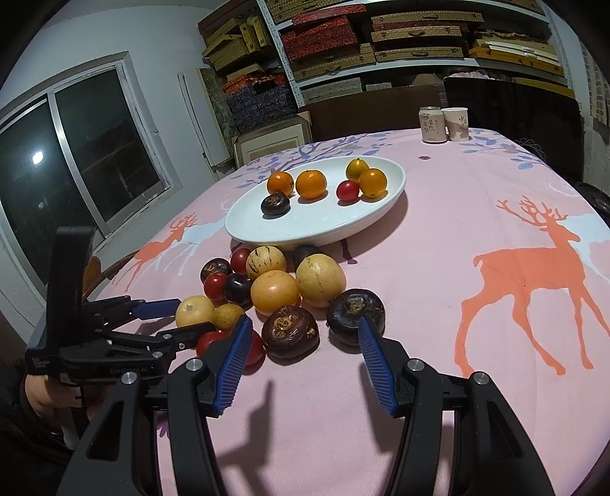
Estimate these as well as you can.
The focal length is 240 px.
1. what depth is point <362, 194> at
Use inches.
12.3 in
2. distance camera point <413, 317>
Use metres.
0.155 m
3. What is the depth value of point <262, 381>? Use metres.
0.150 m
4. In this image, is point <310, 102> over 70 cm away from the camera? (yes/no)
yes
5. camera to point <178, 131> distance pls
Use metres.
1.249 m
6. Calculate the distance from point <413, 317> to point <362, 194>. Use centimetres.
20.6 cm
